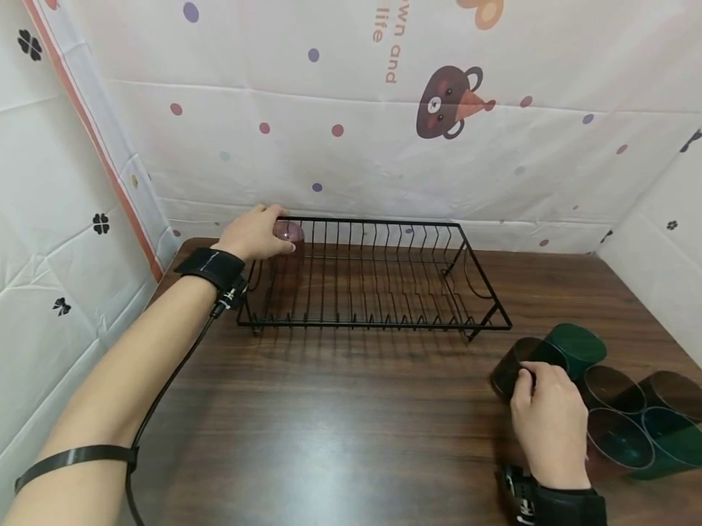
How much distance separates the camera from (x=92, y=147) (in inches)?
18.10

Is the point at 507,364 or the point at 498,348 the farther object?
the point at 498,348

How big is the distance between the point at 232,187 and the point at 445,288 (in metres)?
0.467

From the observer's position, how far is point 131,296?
64.1cm

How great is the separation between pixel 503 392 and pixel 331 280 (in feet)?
1.157

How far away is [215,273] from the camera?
40.1 cm

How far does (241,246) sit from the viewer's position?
1.527ft

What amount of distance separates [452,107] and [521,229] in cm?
37.5

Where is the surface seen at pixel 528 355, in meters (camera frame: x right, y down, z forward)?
(0.300, 0.174, 0.590)

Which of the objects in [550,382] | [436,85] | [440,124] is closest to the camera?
[550,382]

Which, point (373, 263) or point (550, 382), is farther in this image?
point (373, 263)

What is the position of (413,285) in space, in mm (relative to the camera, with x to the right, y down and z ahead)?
(121, 49, 662)

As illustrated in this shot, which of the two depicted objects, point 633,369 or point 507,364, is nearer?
point 507,364

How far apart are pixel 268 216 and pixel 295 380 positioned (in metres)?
0.292

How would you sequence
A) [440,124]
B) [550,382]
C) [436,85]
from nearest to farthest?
[550,382] → [436,85] → [440,124]

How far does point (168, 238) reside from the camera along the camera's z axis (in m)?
0.754

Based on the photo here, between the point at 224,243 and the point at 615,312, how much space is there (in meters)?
0.749

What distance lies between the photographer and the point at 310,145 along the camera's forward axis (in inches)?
22.94

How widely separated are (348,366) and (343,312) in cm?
10.0

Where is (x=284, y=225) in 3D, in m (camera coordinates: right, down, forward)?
(-0.128, -0.079, 0.647)

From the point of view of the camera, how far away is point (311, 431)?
1.573 feet

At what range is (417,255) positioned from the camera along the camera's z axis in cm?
71.3

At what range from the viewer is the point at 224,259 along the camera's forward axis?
417 millimetres
